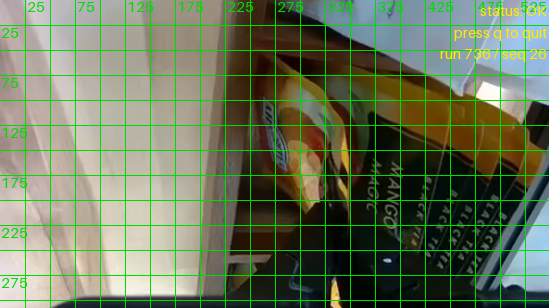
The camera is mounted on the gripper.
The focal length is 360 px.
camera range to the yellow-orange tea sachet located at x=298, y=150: 11.3 cm
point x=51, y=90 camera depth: 13.9 cm
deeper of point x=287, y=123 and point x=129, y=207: point x=129, y=207
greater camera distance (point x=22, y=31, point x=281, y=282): point x=22, y=31
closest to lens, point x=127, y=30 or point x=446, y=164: point x=446, y=164
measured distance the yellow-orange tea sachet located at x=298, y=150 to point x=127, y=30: 7.6 cm
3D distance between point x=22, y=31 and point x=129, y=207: 8.0 cm
